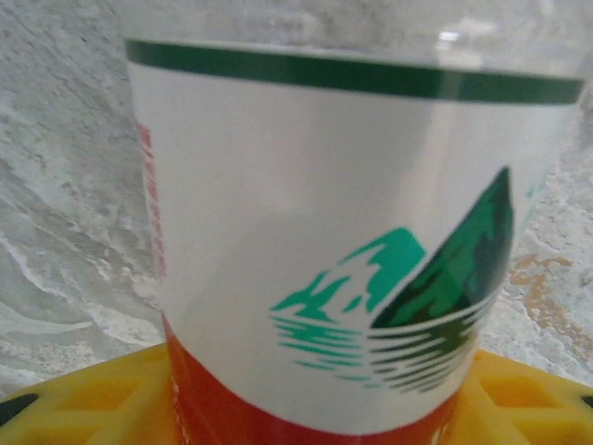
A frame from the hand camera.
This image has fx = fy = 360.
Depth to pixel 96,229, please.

10.1 cm.

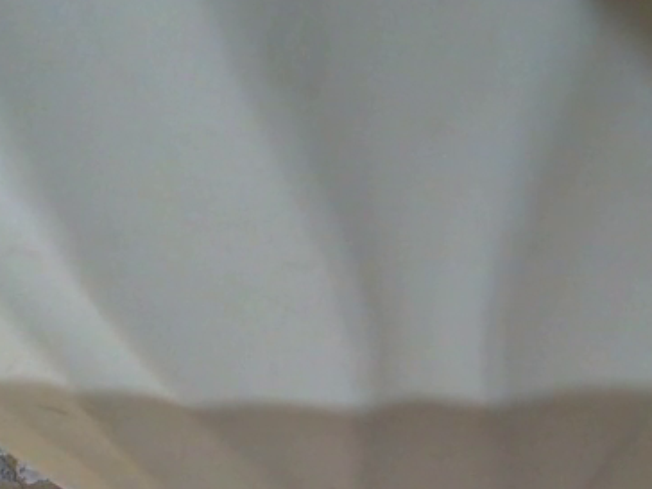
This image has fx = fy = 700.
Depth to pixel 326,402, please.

6.2 cm.

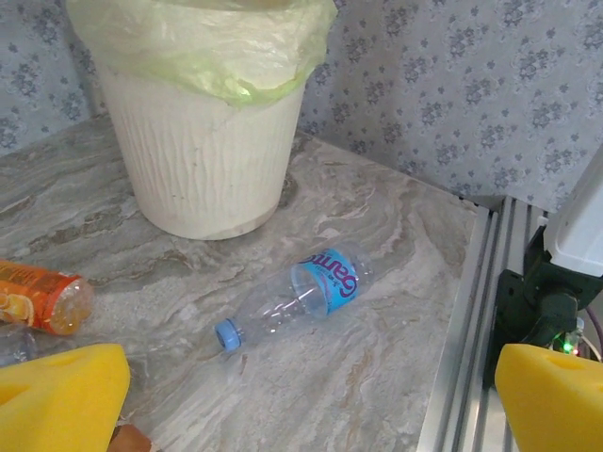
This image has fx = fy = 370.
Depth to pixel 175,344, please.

40.3 cm.

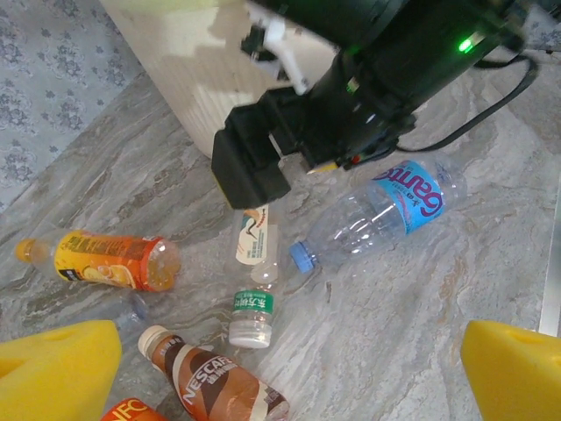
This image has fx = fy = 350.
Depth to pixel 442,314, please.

34.1 cm.

